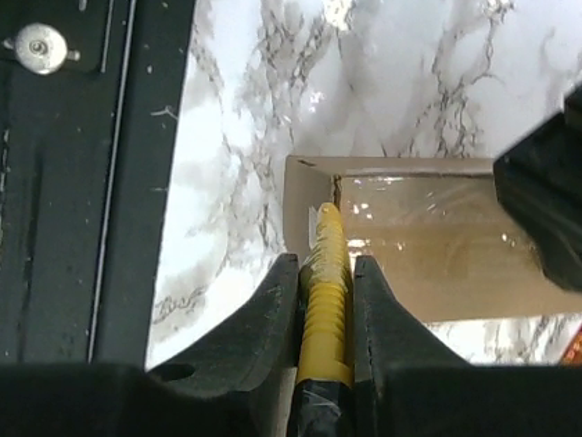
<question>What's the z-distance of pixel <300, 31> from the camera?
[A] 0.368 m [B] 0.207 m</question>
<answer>A</answer>
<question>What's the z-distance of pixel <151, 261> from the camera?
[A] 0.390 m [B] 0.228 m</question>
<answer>A</answer>
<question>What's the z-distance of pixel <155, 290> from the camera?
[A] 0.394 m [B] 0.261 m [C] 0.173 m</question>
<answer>A</answer>
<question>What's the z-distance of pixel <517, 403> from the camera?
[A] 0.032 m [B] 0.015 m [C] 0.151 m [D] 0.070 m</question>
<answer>A</answer>
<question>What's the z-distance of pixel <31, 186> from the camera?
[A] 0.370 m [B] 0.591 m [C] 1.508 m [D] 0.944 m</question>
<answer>A</answer>
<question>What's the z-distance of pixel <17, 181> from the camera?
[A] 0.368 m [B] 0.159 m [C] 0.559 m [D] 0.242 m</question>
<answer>A</answer>
